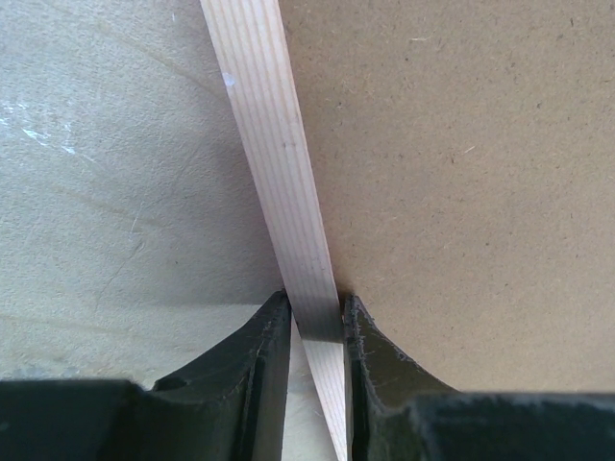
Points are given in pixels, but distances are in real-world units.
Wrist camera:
So how far is pixel (551, 214) from pixel (589, 226)? Reply in plain English. -> ~2.3 cm
Where along the depth axis is pixel (86, 139), counting from the camera? Reply in plain English. -> Roughly 10.9 cm.
Is pixel (589, 226) less than 9 cm from the camera? -> no
Which object has the greater depth, pixel (596, 224) or pixel (147, 84)? Reply in plain English. -> Pixel (596, 224) is the farther one.
Pick the nearer of pixel (551, 214) and pixel (172, 149). Reply in plain English. -> I'd say pixel (172, 149).
Tell me the distance from the camera to pixel (449, 141). Reply in plain English. -> Pixel (449, 141) sits about 12.0 cm away.
